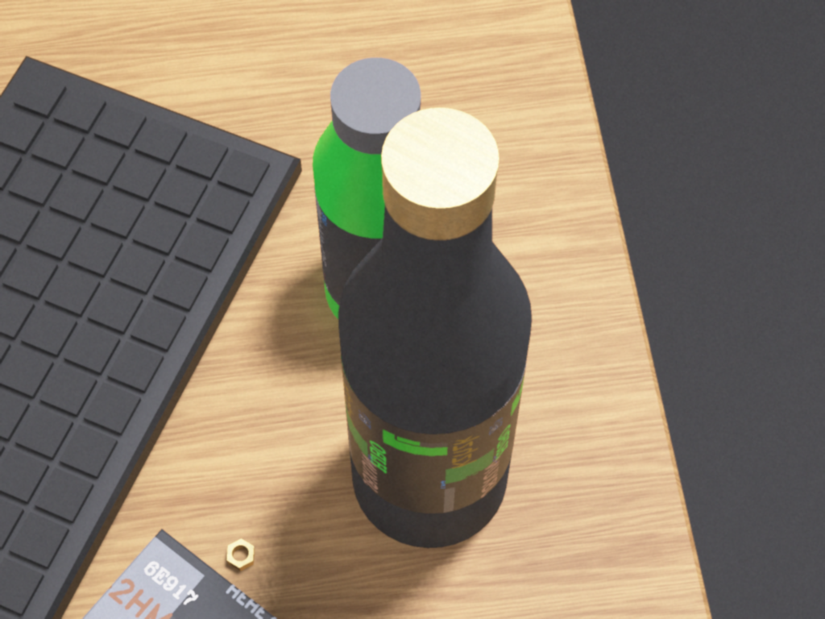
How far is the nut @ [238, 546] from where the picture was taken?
Roughly 60.8 centimeters.

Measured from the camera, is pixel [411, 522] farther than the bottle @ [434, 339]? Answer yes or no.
yes

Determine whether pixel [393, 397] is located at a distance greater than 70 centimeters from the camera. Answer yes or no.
no

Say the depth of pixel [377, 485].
It's 56.9 centimeters away.

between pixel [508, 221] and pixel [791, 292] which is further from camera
The farther one is pixel [791, 292].

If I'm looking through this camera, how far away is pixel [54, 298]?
Estimated at 63.8 centimeters.

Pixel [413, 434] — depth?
Looks like 51.0 centimeters.

